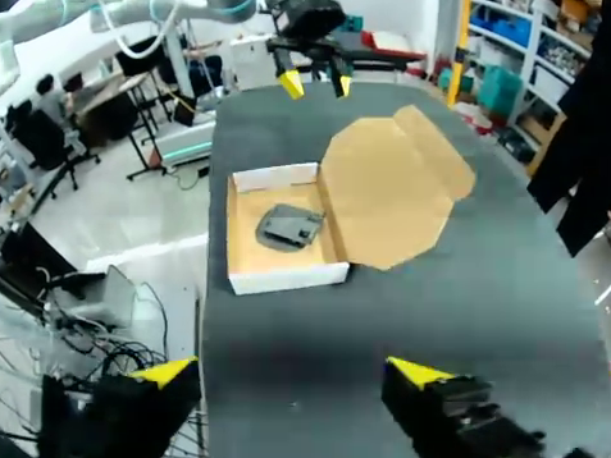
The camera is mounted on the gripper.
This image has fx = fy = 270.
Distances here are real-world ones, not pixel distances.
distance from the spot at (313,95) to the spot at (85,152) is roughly 2628 mm
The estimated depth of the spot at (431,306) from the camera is 318 mm.
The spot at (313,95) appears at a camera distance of 738 mm.
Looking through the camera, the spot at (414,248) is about 264 mm away.
